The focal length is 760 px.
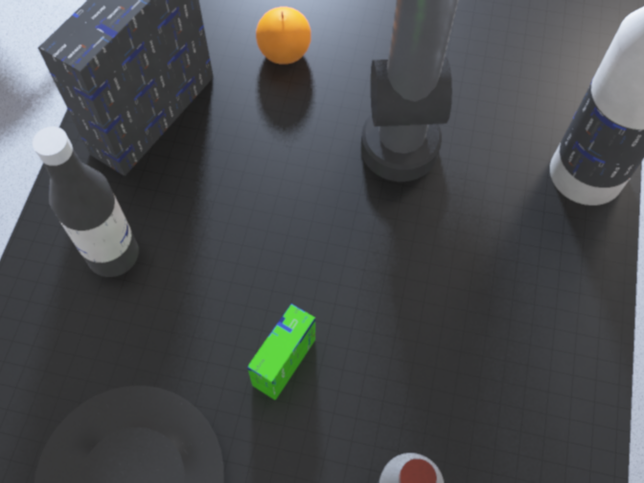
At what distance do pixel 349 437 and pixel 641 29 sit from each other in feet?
1.572

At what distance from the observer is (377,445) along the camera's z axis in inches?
30.77

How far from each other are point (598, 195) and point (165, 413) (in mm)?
541

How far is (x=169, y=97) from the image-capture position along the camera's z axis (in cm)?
91.5

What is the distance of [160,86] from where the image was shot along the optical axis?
88.6cm

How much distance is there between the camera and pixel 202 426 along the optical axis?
2.538 feet

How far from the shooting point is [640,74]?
2.318ft

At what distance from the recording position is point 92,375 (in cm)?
81.1

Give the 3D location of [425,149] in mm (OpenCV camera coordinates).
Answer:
(121, -108, 899)

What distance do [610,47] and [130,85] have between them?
0.495 meters

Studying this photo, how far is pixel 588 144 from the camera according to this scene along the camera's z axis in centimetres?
82.1

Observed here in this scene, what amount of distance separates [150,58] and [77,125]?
120mm

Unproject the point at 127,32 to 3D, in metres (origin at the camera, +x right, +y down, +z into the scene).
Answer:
(-0.199, -0.214, 0.778)

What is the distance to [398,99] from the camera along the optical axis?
80.3 cm

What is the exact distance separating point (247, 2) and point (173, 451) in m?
0.606

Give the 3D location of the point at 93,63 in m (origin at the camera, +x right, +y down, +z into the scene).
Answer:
(-0.227, -0.177, 0.755)

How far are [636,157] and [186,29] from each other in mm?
515

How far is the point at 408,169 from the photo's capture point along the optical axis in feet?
2.923
